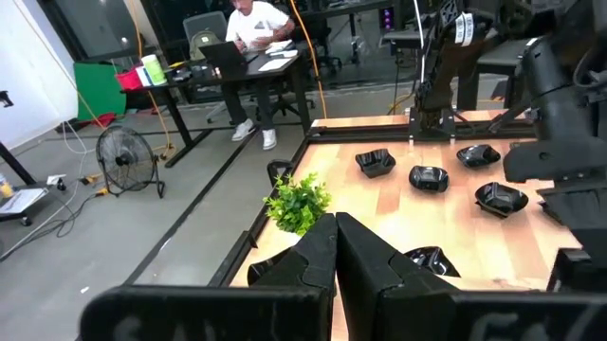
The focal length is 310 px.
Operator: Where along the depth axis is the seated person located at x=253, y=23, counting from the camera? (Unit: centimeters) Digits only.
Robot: 240.8
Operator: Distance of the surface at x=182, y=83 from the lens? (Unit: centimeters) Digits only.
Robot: 216.0
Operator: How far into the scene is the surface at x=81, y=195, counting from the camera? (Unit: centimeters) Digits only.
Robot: 253.5
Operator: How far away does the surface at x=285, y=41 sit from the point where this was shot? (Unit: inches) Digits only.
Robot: 94.9
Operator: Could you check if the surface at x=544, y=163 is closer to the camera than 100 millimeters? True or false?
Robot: False.
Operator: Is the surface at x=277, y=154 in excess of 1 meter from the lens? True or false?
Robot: True.
